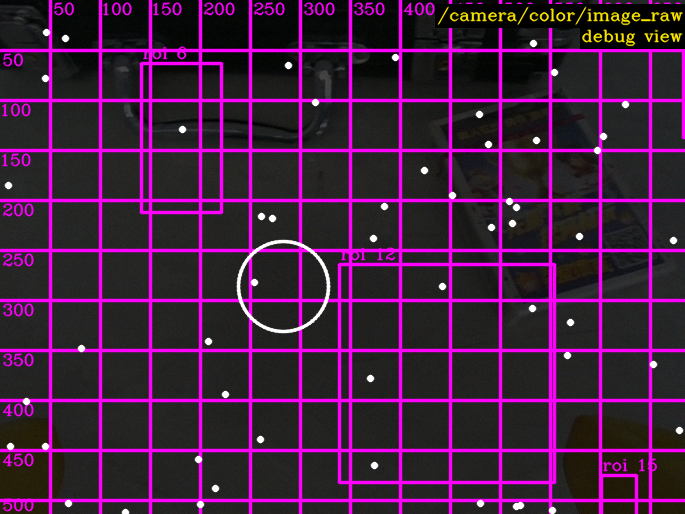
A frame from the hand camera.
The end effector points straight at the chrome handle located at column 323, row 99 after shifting 0.3 inches right and 1.5 inches up.
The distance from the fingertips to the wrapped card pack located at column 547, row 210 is 5.6 inches.
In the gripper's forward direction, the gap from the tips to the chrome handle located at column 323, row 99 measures 6.4 inches.
